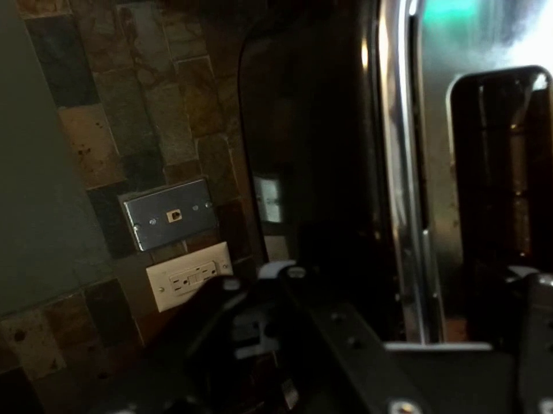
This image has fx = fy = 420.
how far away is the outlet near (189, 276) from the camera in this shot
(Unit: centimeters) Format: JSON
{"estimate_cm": 63.3}
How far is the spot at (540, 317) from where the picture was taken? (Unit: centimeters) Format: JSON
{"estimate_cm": 9.5}
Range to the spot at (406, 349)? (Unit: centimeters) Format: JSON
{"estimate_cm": 9.6}
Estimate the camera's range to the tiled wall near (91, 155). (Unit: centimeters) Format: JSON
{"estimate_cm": 53.9}
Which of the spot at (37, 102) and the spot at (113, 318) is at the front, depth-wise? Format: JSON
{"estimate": "spot at (37, 102)"}
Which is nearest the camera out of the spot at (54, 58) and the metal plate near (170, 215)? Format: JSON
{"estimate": "spot at (54, 58)"}
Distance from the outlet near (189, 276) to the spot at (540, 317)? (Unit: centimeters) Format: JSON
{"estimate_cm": 57.5}
